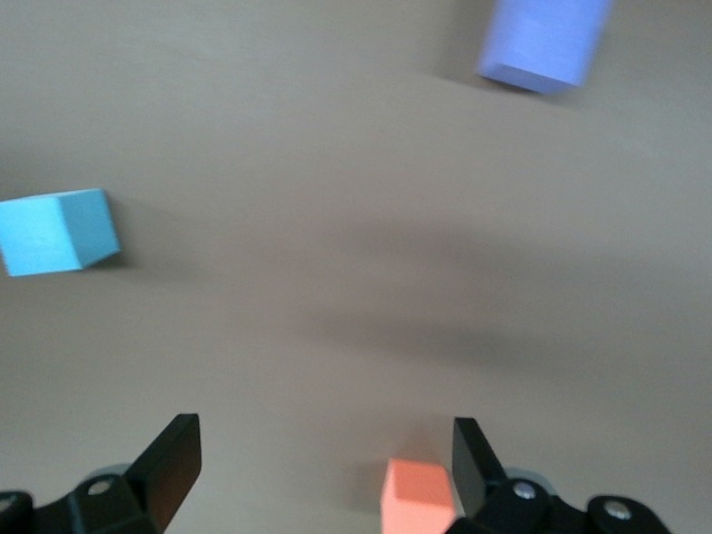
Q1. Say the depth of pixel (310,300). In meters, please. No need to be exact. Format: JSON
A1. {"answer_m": 0.42}

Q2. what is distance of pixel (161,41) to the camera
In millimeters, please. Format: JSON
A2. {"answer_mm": 358}

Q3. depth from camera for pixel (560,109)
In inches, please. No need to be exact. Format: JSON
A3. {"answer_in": 15}

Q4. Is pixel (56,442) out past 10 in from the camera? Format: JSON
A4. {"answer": true}

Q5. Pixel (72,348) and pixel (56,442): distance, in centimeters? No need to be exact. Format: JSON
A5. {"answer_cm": 12}

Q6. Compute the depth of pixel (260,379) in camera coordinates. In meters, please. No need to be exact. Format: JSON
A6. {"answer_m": 0.45}

